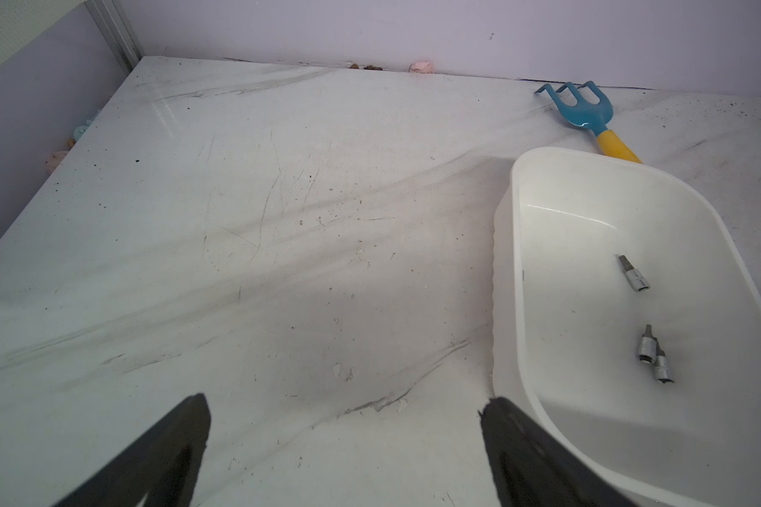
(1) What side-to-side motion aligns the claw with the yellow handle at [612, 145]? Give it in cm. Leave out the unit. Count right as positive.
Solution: 31.4
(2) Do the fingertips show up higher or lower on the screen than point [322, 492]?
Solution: higher
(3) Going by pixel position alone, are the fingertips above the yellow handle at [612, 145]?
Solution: no
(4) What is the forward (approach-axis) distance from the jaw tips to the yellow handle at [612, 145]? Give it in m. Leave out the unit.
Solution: 0.294
